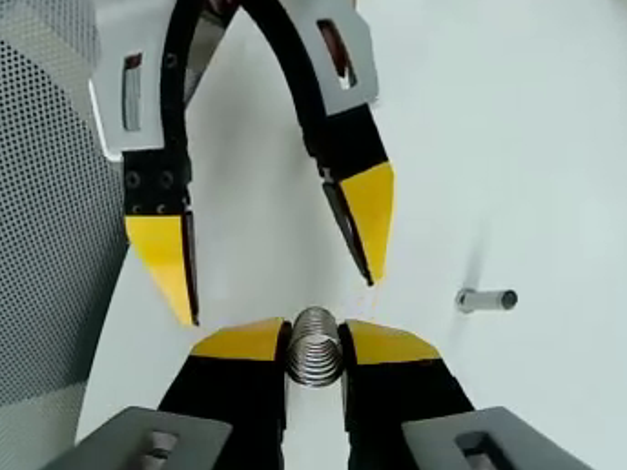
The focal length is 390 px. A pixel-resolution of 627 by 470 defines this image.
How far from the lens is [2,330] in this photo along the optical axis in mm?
186

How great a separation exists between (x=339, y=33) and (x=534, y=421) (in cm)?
28.5

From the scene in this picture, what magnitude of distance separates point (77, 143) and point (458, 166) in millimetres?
264

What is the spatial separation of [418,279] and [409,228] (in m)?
0.035

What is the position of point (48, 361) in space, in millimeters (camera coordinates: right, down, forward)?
(-188, 102, 222)

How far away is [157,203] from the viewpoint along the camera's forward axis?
0.389 ft

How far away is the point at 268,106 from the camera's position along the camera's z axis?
266mm

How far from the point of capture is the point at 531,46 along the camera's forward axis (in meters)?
0.290

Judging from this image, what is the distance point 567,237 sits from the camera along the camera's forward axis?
25.6 centimetres

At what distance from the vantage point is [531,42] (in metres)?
0.291

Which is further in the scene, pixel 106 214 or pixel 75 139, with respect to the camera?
pixel 106 214

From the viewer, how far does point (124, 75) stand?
105mm

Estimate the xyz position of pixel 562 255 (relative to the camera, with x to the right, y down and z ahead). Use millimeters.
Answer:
(191, 24, 253)

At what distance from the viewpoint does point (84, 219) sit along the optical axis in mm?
231

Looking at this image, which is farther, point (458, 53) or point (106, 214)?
point (458, 53)

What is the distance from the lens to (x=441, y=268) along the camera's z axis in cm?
24.8

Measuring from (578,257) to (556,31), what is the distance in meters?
0.230

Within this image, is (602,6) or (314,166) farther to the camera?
(602,6)

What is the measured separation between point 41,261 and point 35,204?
0.126ft

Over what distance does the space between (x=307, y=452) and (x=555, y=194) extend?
259 millimetres

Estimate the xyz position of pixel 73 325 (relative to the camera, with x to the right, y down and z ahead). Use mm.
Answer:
(-173, 74, 239)
